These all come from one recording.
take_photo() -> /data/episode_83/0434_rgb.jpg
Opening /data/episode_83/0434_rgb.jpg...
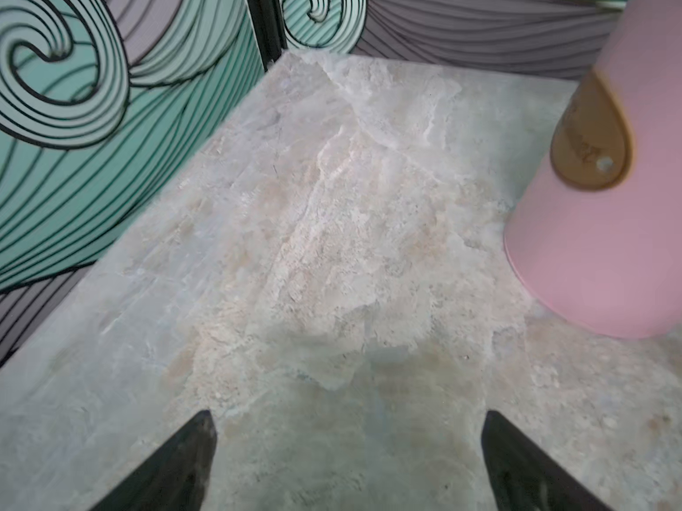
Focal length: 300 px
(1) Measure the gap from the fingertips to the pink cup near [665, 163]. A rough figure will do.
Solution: 14 cm
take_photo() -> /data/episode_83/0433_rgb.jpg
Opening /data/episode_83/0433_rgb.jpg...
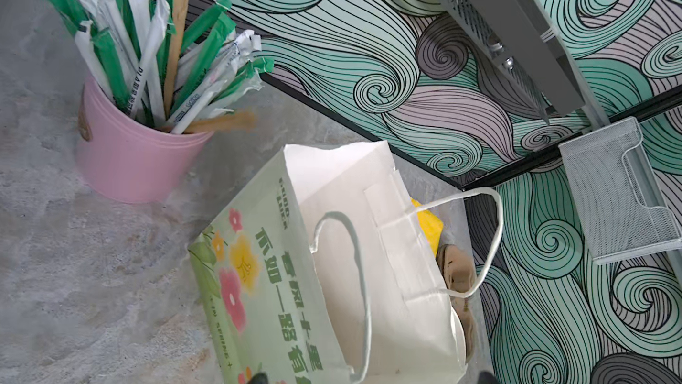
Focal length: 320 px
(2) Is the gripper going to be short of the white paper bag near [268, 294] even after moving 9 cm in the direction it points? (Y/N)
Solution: Y
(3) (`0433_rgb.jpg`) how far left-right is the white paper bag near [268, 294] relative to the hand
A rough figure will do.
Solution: left by 9 cm
